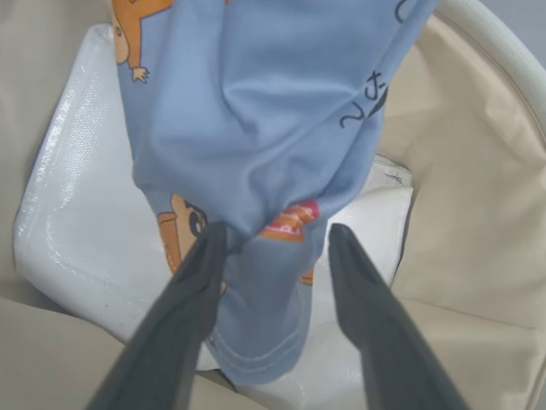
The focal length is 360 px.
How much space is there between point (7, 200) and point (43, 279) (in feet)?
0.166

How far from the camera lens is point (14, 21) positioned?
183 mm

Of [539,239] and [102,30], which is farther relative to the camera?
[102,30]

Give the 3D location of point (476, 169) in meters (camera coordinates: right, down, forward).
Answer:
(0.109, -0.019, 0.188)

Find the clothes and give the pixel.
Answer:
[262, 85]

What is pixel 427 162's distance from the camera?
0.727 ft

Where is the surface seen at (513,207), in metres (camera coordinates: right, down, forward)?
(0.116, 0.001, 0.169)

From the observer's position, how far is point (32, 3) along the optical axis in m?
0.182

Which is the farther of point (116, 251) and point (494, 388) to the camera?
point (116, 251)

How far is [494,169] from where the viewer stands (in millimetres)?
176

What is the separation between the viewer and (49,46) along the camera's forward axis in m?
0.207

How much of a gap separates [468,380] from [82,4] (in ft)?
0.908

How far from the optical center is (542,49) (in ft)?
0.575

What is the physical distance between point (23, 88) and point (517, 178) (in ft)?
0.881

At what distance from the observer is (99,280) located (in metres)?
0.239

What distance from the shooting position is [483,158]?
0.182m

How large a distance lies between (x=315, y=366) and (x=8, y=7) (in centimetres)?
26.2
